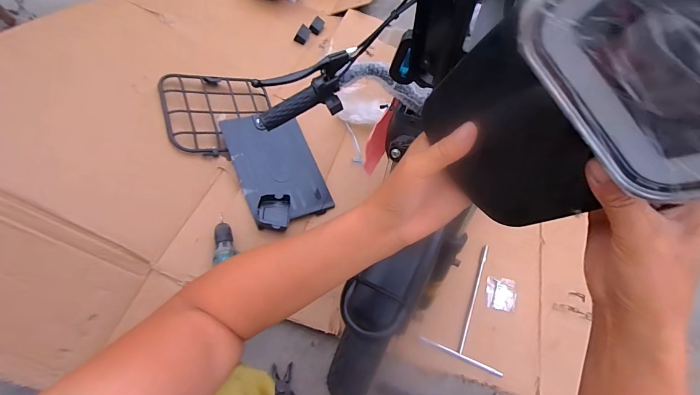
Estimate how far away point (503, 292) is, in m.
0.842
